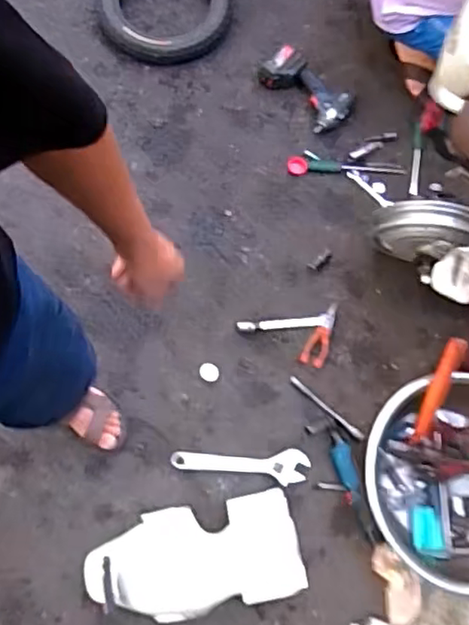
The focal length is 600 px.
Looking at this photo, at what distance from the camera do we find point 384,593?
1291 millimetres

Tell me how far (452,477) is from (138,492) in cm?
66.2

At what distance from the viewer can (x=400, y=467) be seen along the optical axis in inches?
52.78

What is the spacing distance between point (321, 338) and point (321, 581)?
49.4 centimetres

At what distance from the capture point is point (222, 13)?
144.4 centimetres

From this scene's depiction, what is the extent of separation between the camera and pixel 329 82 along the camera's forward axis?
145.8 centimetres

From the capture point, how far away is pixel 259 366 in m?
1.376

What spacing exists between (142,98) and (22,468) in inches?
35.51

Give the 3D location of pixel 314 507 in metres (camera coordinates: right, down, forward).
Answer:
(0.170, 0.401, 1.338)

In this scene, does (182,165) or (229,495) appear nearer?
(229,495)

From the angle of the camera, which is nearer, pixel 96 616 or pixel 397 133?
pixel 96 616

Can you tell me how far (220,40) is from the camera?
1.462 metres

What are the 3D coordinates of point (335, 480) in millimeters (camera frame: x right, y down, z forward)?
(217, 347, 1343)

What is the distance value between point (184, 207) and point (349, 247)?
407mm

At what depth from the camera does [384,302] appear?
141.6cm

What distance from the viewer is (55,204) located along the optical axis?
4.601 feet

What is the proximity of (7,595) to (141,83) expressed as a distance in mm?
1169

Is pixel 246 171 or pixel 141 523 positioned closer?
pixel 141 523

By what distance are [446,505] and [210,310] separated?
0.663 metres

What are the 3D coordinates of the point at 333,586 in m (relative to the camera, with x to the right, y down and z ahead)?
(0.202, 0.544, 1.306)

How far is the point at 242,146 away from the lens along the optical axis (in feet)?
4.774
